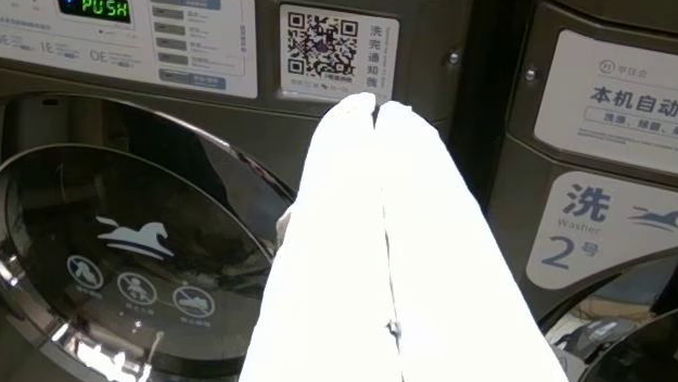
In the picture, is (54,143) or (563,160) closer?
(563,160)

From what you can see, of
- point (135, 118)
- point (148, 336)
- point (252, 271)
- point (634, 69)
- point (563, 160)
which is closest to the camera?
point (634, 69)

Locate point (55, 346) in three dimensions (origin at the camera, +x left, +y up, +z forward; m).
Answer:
(0.413, -0.226, 1.014)

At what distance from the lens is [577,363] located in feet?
2.562

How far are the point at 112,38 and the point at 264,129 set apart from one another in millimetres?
163

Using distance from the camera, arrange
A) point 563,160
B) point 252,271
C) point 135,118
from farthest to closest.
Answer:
point 252,271
point 135,118
point 563,160

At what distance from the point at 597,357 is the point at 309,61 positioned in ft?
1.466

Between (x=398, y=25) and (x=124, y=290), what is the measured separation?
534 millimetres

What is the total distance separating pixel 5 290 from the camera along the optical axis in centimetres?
96.4

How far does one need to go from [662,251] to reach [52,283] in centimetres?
74.5

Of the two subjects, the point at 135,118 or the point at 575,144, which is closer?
the point at 575,144

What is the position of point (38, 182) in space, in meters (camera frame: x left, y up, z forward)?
(0.355, 0.009, 0.817)

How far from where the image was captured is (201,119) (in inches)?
26.89

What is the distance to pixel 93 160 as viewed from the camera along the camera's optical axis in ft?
2.507

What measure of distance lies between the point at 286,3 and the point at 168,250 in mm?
371

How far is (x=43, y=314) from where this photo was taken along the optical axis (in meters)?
0.993

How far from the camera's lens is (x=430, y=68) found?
0.617 m

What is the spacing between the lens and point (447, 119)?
2.173ft

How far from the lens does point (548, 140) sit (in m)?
0.615

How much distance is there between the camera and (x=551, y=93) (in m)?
0.589

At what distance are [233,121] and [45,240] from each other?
369mm

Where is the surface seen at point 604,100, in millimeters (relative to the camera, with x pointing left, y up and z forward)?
(-211, 72, 571)

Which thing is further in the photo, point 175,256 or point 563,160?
point 175,256
